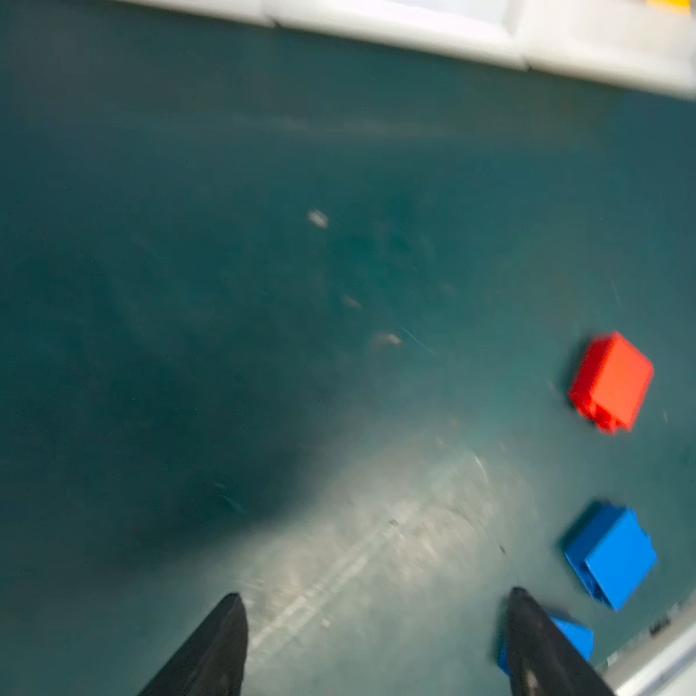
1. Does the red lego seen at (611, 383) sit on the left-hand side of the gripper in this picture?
no
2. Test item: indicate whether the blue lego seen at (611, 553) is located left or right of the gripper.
Right!
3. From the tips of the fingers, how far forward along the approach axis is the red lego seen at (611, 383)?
Estimated 4.6 in.
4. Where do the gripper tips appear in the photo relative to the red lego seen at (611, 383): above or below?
In the photo, the gripper tips are below the red lego seen at (611, 383).
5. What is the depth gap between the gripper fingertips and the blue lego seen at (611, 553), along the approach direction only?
About 2.9 in along the axis.
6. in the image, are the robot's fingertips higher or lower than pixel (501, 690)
The robot's fingertips are higher in the image.
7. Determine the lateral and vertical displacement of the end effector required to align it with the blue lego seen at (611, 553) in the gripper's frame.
It's 4.7 in right and 3.3 in down in the gripper's frame.
